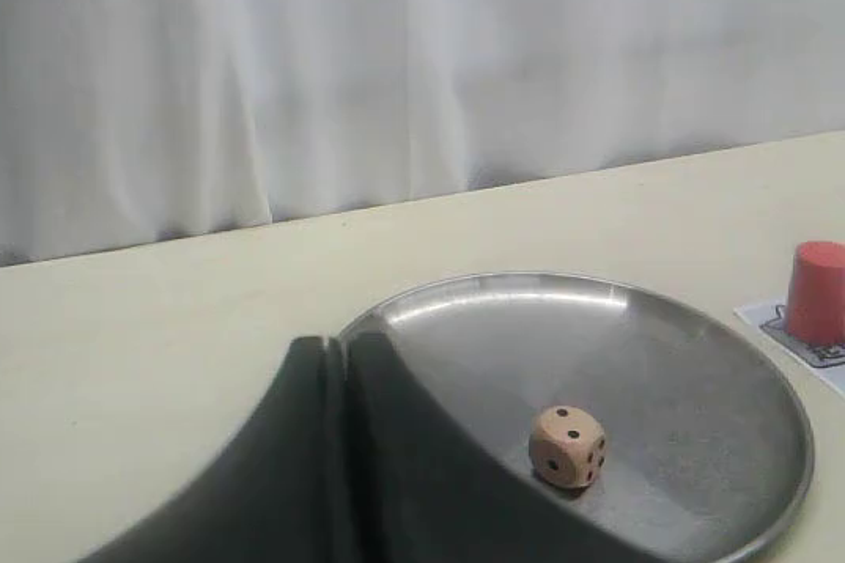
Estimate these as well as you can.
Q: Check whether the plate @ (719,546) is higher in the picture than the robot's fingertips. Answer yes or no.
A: no
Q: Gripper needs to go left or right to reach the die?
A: right
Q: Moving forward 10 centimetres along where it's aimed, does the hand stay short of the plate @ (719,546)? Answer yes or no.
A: yes
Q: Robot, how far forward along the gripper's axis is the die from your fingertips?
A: 20.6 centimetres
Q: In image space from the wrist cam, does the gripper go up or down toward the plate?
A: down
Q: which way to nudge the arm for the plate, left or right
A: right
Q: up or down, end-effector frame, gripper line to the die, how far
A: down: 15.8 centimetres
